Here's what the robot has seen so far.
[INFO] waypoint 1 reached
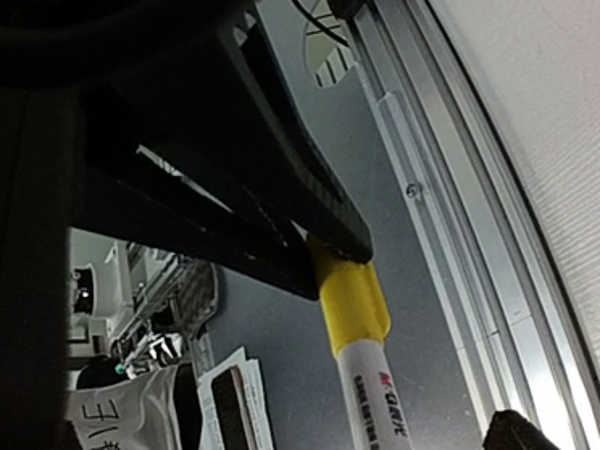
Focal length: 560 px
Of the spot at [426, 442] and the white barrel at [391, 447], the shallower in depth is the white barrel at [391, 447].
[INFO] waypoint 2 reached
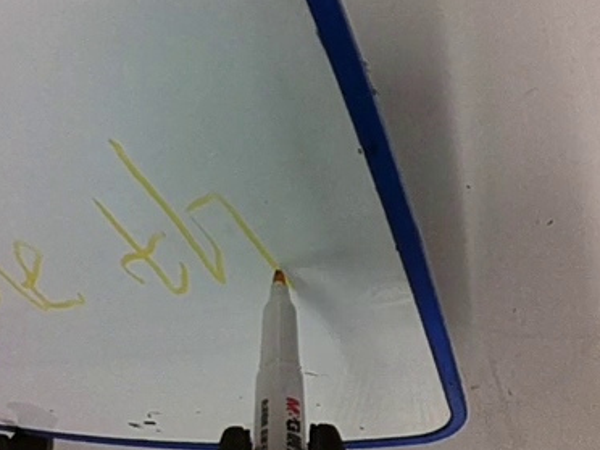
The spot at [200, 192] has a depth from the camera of 138 millimeters.
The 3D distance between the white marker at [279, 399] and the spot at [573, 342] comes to 157 millimeters.
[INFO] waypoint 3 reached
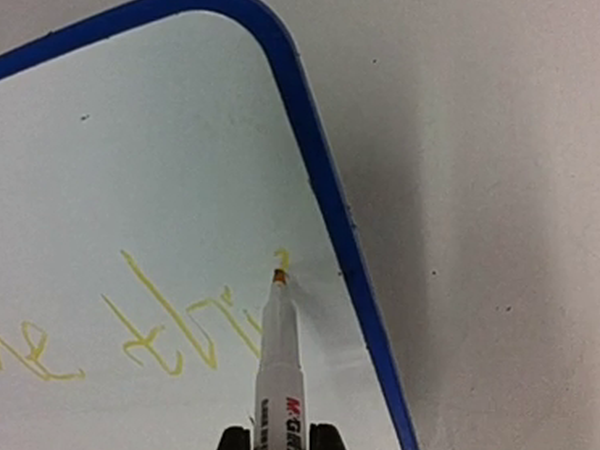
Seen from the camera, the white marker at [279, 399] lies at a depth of 107 millimeters.
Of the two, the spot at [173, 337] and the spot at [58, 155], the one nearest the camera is the spot at [58, 155].
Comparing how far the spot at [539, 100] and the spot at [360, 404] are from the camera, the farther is the spot at [539, 100].
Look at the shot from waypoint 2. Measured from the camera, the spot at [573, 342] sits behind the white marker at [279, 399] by 104 millimeters.
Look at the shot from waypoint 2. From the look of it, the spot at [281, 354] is 121 millimeters from the camera.
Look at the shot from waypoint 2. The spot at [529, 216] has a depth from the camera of 235 millimeters.
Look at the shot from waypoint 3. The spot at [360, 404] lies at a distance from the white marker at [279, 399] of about 81 millimeters.
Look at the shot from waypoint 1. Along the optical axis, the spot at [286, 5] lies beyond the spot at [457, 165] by 204 millimeters.
